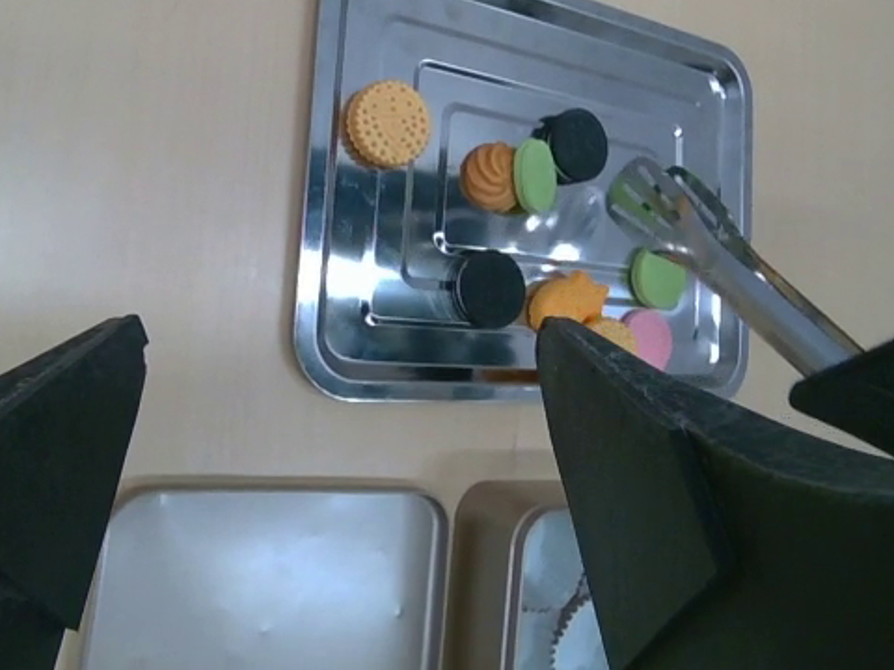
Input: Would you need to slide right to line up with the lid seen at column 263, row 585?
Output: No
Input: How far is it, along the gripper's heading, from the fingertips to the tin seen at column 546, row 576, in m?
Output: 0.034 m
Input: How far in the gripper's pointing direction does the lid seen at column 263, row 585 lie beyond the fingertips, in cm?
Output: 1.7 cm
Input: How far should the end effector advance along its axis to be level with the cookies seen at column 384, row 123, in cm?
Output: 22.0 cm
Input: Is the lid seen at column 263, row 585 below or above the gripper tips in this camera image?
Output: Below
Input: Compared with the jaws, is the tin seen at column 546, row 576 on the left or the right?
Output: Right
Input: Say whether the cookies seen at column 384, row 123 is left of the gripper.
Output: No
